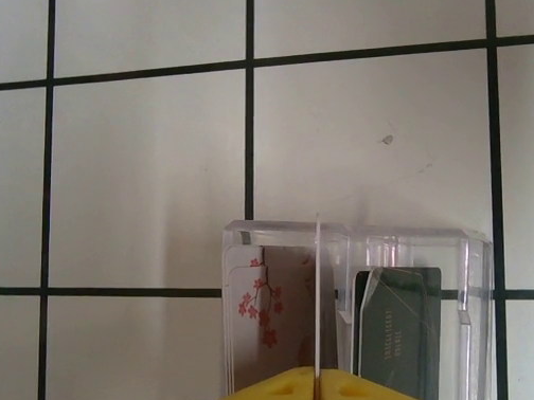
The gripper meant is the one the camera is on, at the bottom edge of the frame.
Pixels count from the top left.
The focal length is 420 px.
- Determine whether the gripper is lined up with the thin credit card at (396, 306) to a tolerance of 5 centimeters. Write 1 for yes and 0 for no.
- 1
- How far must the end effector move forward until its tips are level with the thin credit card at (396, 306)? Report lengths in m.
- Measured along the approach axis, the fingertips are short of the thin credit card at (396, 306) by 0.04 meters.
